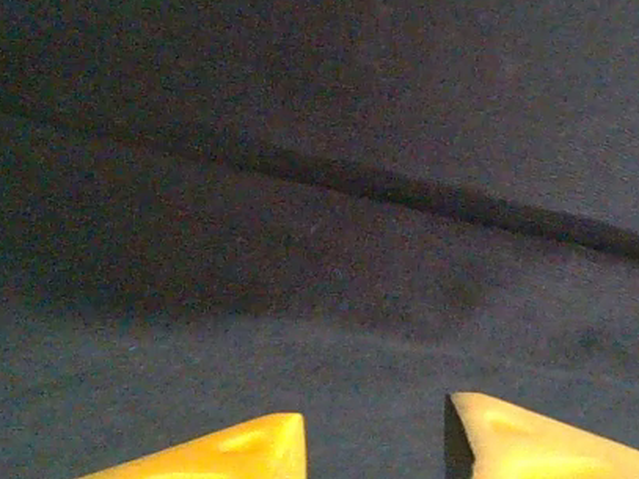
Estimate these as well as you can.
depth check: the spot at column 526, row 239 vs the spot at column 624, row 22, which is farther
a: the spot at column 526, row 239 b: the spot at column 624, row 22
a

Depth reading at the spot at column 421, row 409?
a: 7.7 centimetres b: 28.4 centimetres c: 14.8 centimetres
c

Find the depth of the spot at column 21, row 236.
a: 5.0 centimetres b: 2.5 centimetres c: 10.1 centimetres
c

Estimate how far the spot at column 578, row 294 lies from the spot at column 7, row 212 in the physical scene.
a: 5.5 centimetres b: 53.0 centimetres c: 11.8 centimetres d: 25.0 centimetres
c

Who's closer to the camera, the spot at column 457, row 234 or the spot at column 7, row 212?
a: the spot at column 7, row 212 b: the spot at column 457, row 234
a

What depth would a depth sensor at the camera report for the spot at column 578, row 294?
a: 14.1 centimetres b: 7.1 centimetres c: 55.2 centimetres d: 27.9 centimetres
a

